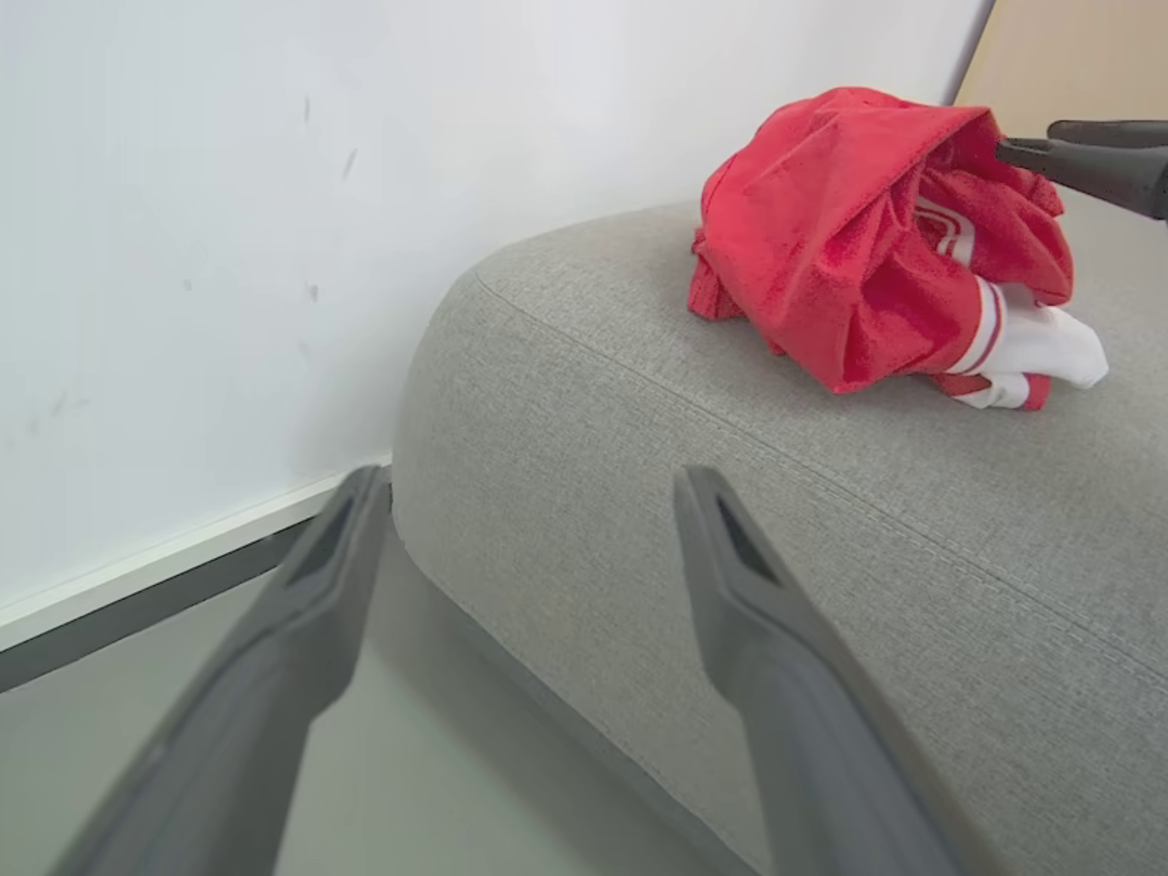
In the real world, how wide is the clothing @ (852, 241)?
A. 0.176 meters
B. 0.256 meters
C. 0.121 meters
A.

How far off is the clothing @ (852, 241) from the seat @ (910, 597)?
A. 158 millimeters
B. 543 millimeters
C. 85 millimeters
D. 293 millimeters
A.

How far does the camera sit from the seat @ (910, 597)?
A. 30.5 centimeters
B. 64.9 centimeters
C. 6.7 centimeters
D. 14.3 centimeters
A.

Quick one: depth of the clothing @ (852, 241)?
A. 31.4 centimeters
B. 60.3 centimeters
A.

